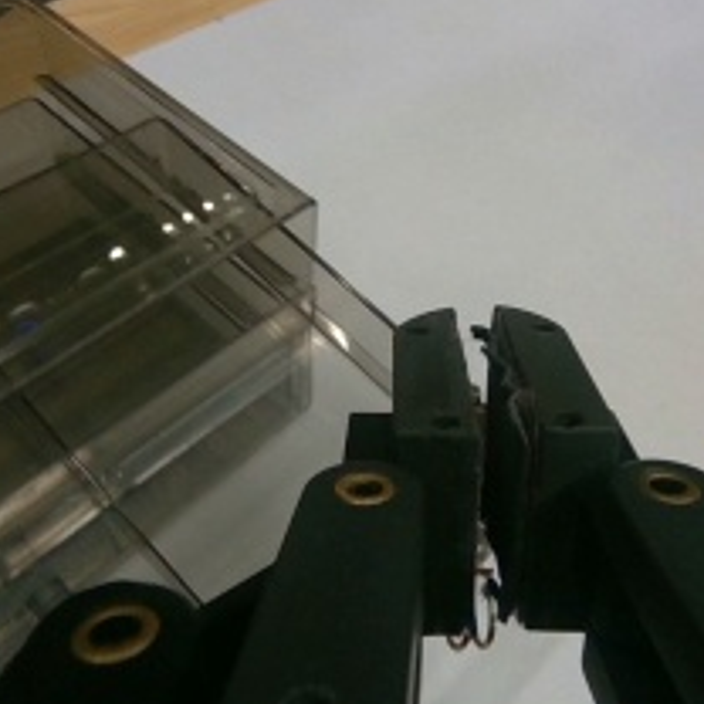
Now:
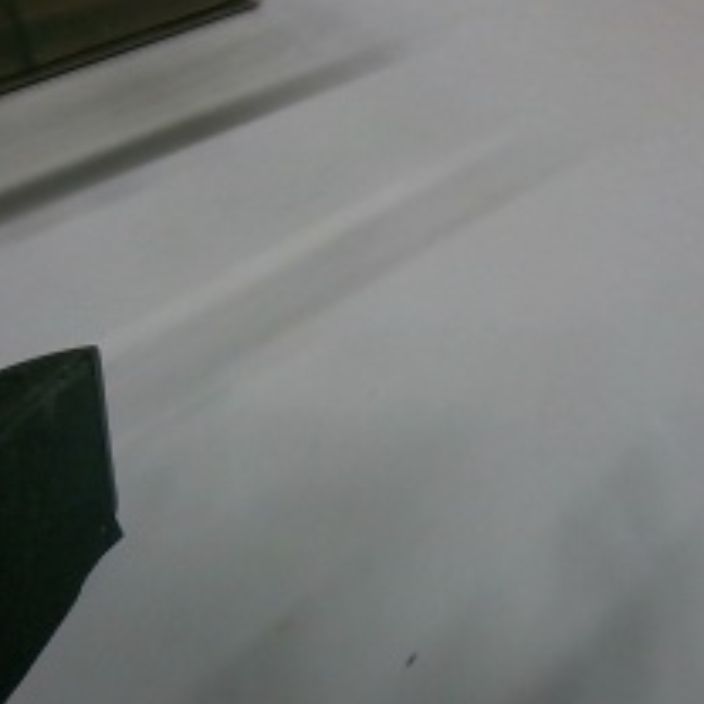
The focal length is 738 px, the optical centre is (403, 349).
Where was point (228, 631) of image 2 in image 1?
out of view
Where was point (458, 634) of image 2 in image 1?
out of view
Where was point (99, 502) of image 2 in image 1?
on the gripper
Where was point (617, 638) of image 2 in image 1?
out of view
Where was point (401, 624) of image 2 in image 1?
out of view
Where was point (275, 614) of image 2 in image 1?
out of view
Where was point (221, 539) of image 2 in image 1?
out of view
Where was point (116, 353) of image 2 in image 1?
out of view
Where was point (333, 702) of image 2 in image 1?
out of view
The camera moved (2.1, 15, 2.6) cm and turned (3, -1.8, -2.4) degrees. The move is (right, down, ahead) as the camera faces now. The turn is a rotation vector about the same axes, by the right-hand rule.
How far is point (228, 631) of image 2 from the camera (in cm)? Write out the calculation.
Same point in image 1: out of view, so can't triangulate
Estimated depth ≈ 12.6 cm
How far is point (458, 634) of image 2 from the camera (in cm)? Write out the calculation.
Same point in image 1: out of view, so can't triangulate
Estimated depth ≈ 13.1 cm
